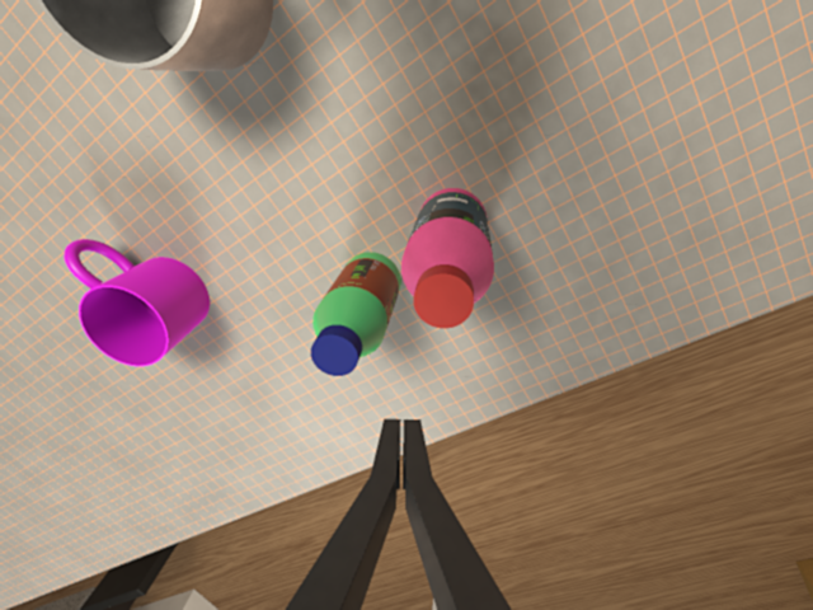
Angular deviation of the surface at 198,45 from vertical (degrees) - 0 deg
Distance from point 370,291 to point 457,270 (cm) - 9.8 centimetres
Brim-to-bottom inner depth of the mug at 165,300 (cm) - 6.3 centimetres
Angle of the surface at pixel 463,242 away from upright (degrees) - 26 deg
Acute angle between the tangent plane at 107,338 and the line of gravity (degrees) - 1 deg
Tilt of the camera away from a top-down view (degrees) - 27 deg
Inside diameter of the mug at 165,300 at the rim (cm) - 7.1 centimetres
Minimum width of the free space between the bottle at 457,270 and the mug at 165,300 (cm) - 20.2 centimetres
